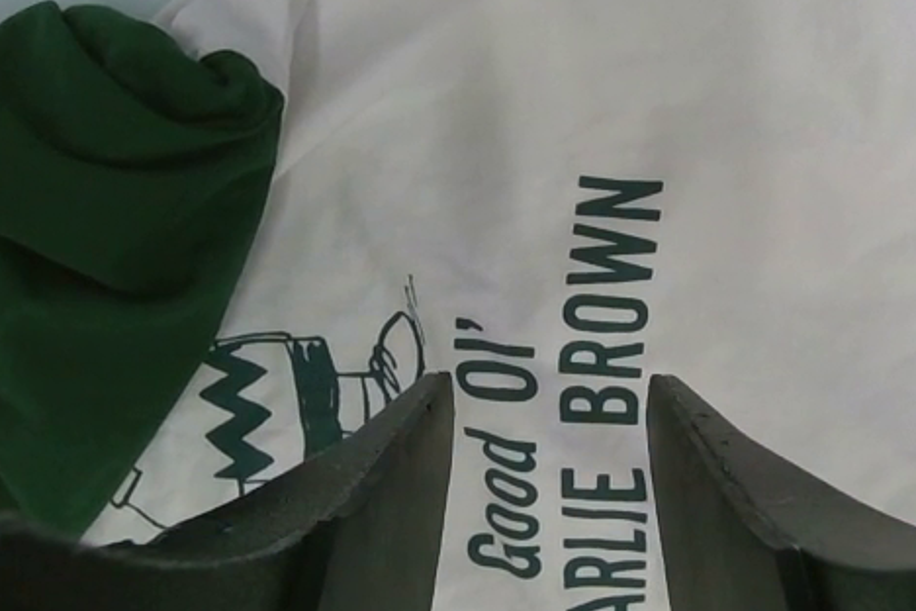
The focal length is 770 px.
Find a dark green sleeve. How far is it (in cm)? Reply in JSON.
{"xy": [96, 163], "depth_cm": 20.2}
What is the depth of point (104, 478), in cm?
24.1
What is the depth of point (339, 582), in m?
0.074
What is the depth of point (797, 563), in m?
0.063
